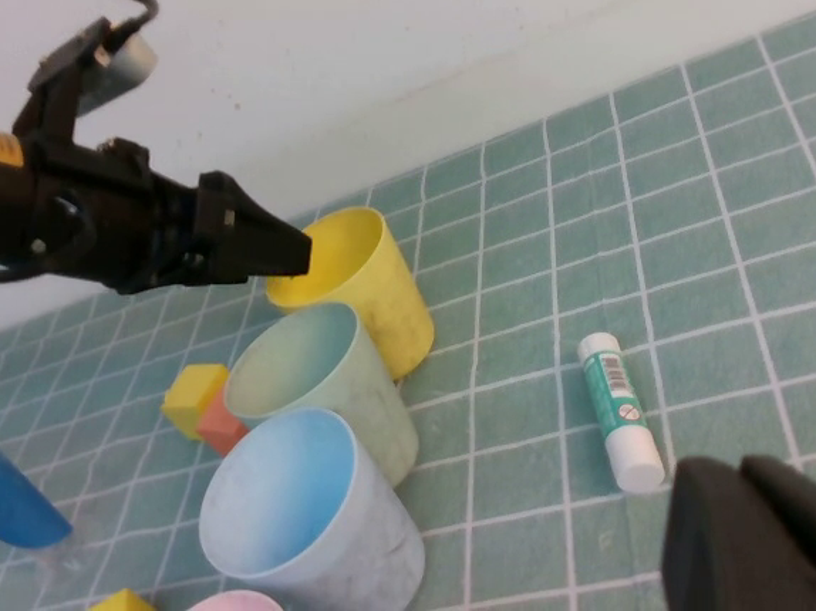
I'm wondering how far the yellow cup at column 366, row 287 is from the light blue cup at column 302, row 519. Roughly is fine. 0.13 m
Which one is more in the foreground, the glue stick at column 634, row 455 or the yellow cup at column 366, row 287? the glue stick
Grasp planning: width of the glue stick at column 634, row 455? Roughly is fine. 0.02 m
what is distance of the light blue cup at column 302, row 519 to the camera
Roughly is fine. 0.40 m
